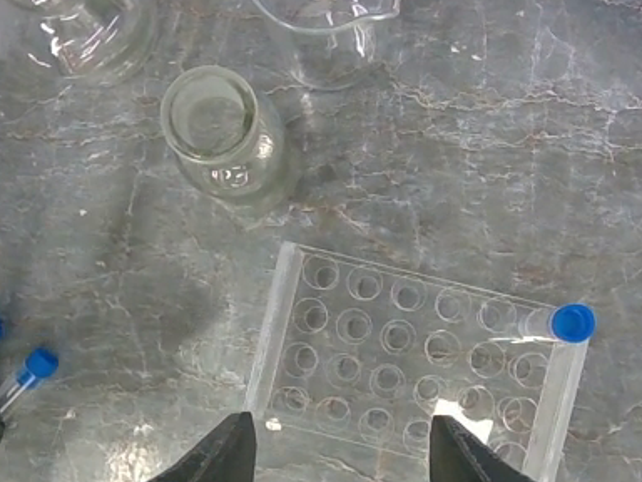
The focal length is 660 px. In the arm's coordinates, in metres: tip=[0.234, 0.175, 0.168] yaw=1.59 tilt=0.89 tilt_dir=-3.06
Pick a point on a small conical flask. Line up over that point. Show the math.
Small conical flask: at (219, 133)
Going straight down, the gripper lands at: (366, 391)
Error right in the picture ≈ -0.049 m
Error up in the picture ≈ 0.096 m
Picture right, in the arm's axes = (cos(yaw), sin(yaw)) = (cos(1.59), sin(1.59)) = (-0.019, 1.000)
Picture up, in the arm's axes = (-sin(yaw), cos(yaw)) = (-1.000, -0.019)
Move = error right × picture right + error up × picture up = -0.049 × (-0.019, 1.000) + 0.096 × (-1.000, -0.019) = (-0.095, -0.051) m
New position = tip + move = (0.234, 0.175) + (-0.095, -0.051) = (0.139, 0.124) m
Distance to move = √((-0.095)² + (-0.051)²) = 0.108 m
Lined up before the move (within 0.02 m)? 0.108 ≥ 0.02, so no
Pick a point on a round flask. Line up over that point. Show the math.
Round flask: at (66, 5)
Going straight down, the gripper lands at: (366, 391)
Error right in the picture ≈ -0.116 m
Error up in the picture ≈ 0.155 m
Picture right, in the arm's axes = (cos(yaw), sin(yaw)) = (cos(1.59), sin(1.59)) = (-0.019, 1.000)
Picture up, in the arm's axes = (-sin(yaw), cos(yaw)) = (-1.000, -0.019)
Move = error right × picture right + error up × picture up = -0.116 × (-0.019, 1.000) + 0.155 × (-1.000, -0.019) = (-0.153, -0.119) m
New position = tip + move = (0.234, 0.175) + (-0.153, -0.119) = (0.081, 0.056) m
Distance to move = √((-0.153)² + (-0.119)²) = 0.194 m
Lined up before the move (within 0.02 m)? 0.194 ≥ 0.02, so no
